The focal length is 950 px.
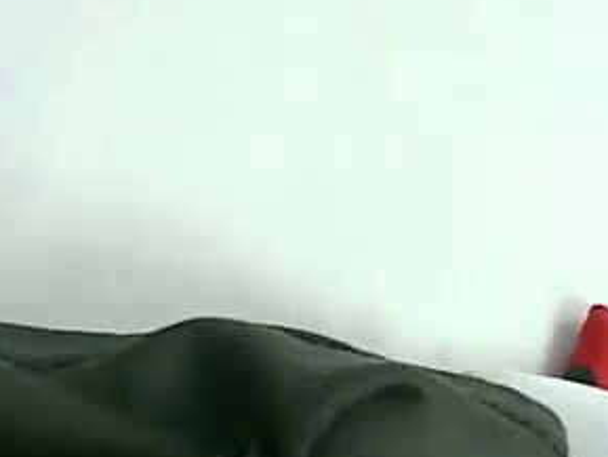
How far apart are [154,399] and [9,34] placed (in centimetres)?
9.1

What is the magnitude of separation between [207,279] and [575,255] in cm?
8.0

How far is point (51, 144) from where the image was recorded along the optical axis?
0.192m

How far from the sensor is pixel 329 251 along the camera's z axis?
0.195 metres

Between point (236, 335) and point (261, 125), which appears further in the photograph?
point (261, 125)

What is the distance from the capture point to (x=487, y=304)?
19.7 centimetres

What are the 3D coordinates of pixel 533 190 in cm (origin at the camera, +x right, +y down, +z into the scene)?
(5.1, -0.8, 21.0)

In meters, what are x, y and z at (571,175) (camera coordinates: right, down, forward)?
(0.060, -0.012, 0.213)

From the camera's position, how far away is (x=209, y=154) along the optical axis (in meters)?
0.198

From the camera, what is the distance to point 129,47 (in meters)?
0.203

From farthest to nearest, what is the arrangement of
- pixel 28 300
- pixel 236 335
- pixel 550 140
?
pixel 550 140
pixel 28 300
pixel 236 335

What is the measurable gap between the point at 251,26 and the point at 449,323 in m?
0.077

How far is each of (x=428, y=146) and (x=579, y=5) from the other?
5.6 cm

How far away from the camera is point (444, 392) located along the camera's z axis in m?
0.137

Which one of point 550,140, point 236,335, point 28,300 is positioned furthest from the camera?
point 550,140

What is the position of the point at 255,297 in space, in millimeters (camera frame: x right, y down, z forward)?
(-10, 14, 188)

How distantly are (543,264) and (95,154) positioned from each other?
96mm

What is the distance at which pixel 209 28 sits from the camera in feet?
0.686

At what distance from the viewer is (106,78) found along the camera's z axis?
20.0 cm

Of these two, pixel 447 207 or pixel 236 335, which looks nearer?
pixel 236 335

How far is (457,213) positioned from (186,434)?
8.7 cm

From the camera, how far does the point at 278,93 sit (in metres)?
0.206

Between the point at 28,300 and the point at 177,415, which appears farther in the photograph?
the point at 28,300
